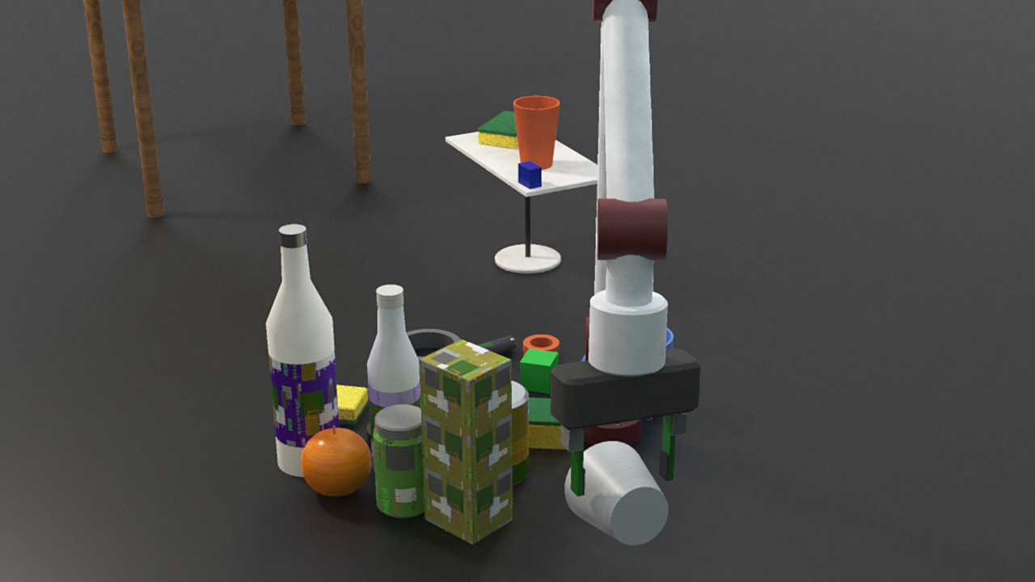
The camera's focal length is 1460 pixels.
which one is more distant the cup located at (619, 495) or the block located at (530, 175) block
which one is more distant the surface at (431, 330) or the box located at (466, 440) surface at (431, 330)
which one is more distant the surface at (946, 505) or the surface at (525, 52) surface at (525, 52)
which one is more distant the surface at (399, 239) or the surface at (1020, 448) surface at (399, 239)
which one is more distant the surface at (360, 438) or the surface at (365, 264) surface at (365, 264)
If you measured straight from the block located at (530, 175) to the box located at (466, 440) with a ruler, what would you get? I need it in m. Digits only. 0.64
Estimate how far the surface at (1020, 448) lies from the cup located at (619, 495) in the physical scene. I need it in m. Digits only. 0.62
